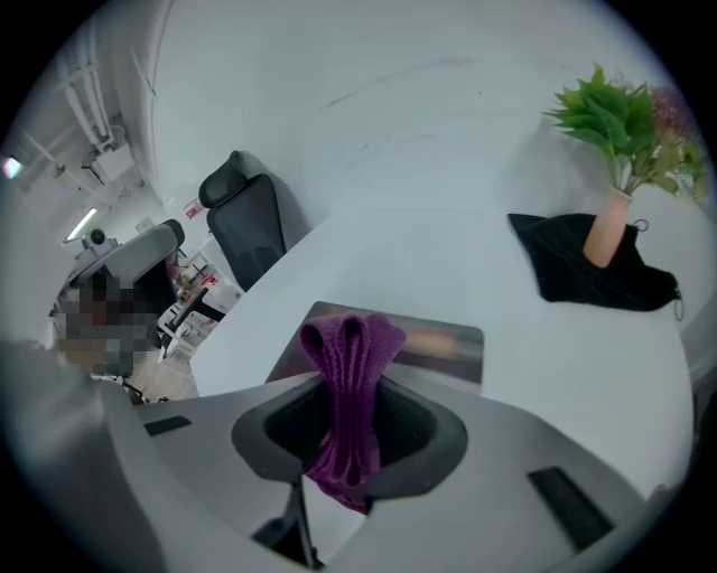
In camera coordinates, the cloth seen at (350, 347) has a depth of 0.093 m.
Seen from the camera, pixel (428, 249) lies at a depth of 0.284 m.
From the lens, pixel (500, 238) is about 0.245 m away.
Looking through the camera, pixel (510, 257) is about 0.212 m away.
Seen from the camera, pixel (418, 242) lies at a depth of 0.306 m.
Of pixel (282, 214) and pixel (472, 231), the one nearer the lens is pixel (472, 231).
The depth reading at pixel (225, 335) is 0.303 m.
